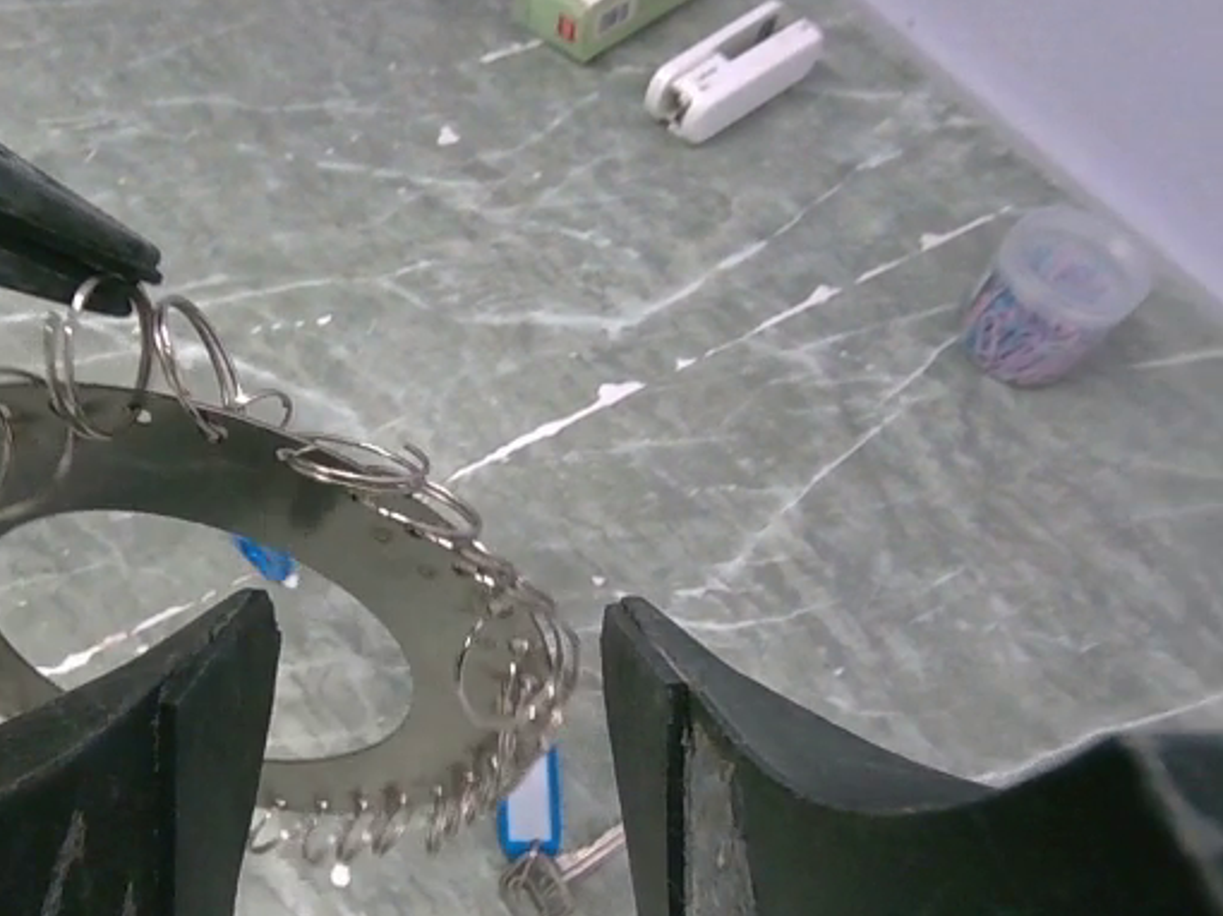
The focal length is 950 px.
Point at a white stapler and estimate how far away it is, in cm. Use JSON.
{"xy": [754, 58], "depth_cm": 49.1}
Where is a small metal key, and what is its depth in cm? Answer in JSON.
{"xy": [535, 886], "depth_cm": 31.9}
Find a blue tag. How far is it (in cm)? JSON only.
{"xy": [531, 821], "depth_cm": 32.7}
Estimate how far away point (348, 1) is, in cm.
54.7
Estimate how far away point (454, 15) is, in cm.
54.3
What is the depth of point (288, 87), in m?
0.508
